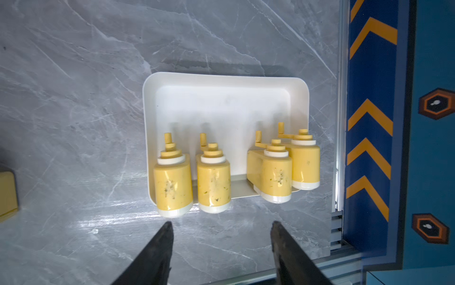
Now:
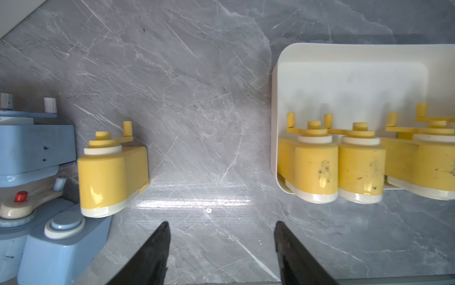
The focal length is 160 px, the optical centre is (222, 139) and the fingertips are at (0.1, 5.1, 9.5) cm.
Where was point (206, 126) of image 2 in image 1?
[87, 147]
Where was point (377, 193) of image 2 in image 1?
[221, 204]
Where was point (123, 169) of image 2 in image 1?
out of view
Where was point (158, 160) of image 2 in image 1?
[30, 184]
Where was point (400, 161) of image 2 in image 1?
[257, 172]
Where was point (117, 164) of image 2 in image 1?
out of view
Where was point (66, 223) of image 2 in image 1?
out of view
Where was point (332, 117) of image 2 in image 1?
[205, 136]
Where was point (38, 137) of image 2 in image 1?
out of view
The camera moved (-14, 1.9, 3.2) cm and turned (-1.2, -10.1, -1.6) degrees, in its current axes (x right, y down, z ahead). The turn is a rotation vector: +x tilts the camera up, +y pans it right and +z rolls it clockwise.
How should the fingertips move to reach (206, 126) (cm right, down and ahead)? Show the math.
Same point in image 1: (87, 147)
Lens distortion: small
Without the rotation = (87, 147) rotated by (1.2, 10.1, 1.6) degrees = (129, 140)
Disparity in x = 129 − 206 = -77 px
Pixels from centre = 129 − 222 = -93 px
Depth = (focal length × move right − pixels from centre × move ahead) ÷ disparity = (160 × (-14) − (-93) × 3.2) ÷ (-77) = (-2240 − (-297.6)) ÷ (-77) = -1942.4 ÷ (-77) = 25.2 cm
Right of the camera = (x − centre x) × depth ÷ focal length = (206 − 222) × 25.2 ÷ 160 = -2.5 cm
Down from the camera = (y − centre y) × depth ÷ focal length = (126 − 139) × 25.2 ÷ 160 = -2.0 cm
Offset = (right, down, depth) − fingertips = (-2.5, -2.0, 25.2) − (0.1, 5.1, 9.5) = (-2.6, -7.1, 15.7) cm
Between the fingers? no
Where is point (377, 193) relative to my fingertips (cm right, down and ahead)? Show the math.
Same point in image 1: (221, 204)
Lens distortion: small
Without the rotation = (221, 204) rotated by (1.2, 10.1, 1.6) degrees = (248, 201)
Disparity in x = 248 − 377 = -129 px
Pixels from centre = 248 − 222 = 26 px
Depth = (focal length × move right − pixels from centre × move ahead) ÷ disparity = (160 × (-14) − 26 × 3.2) ÷ (-129) = (-2240 − 83.2) ÷ (-129) = -2323.2 ÷ (-129) = 18.0 cm
Right of the camera ≈ 17.5 cm
Down from the camera ≈ 5.8 cm
Offset = (right, down, depth) − fingertips = (17.5, 5.8, 18.0) − (0.1, 5.1, 9.5) = (17.4, 0.7, 8.5) cm
Between the fingers? no
